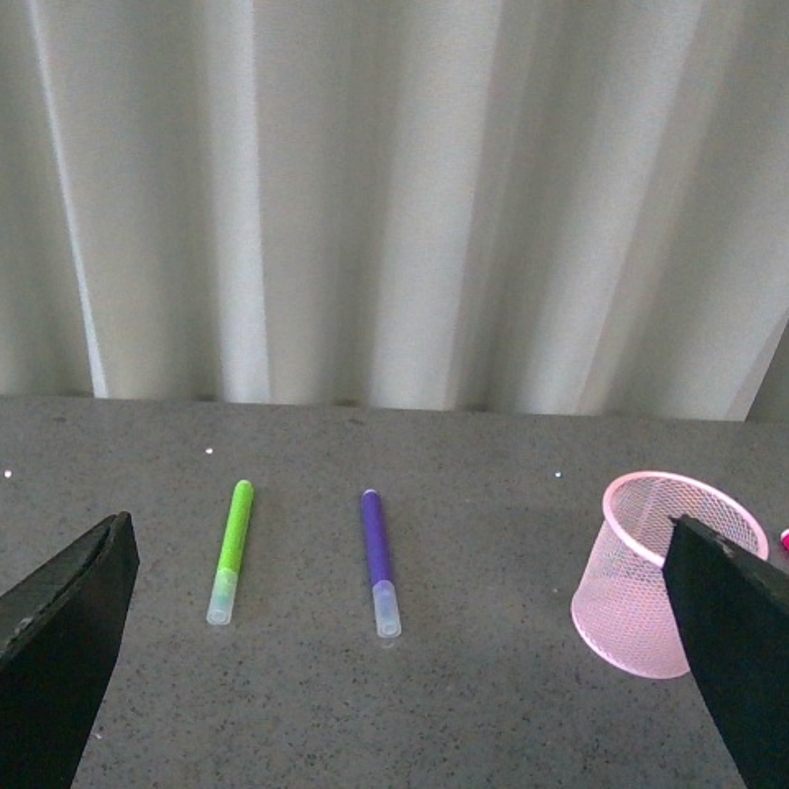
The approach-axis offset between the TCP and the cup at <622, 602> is 201 mm.
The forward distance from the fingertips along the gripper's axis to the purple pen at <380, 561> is 273 mm.
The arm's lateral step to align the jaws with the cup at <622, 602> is 163 mm right.
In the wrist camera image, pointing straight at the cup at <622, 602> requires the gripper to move down.
